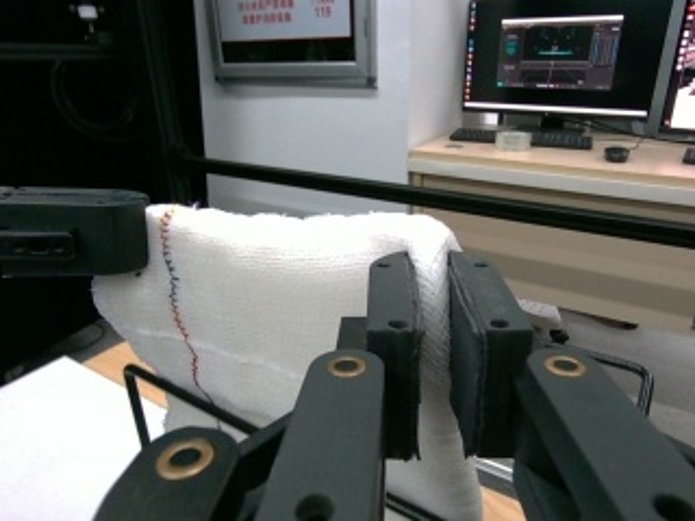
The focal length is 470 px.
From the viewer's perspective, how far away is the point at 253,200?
5.893ft

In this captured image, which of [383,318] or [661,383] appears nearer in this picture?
[383,318]

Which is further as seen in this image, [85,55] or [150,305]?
[85,55]

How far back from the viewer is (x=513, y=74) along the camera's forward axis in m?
1.544

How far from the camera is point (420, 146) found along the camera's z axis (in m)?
1.429

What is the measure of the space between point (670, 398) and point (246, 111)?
168.6 centimetres

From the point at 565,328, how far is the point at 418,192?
1.091m

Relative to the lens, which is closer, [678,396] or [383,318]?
[383,318]

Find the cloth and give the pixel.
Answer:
(279, 285)

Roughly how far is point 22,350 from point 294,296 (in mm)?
1823

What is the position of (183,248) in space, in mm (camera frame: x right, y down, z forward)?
(-55, -4, 165)

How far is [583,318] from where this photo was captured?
1863 mm

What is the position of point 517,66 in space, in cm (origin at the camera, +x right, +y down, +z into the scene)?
(57.0, -65.0, 152.6)

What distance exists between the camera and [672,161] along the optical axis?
1167mm

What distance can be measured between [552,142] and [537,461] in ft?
4.914

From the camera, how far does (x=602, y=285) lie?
4.106ft

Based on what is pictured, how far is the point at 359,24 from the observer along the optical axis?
131.7 cm

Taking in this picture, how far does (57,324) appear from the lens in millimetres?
1683
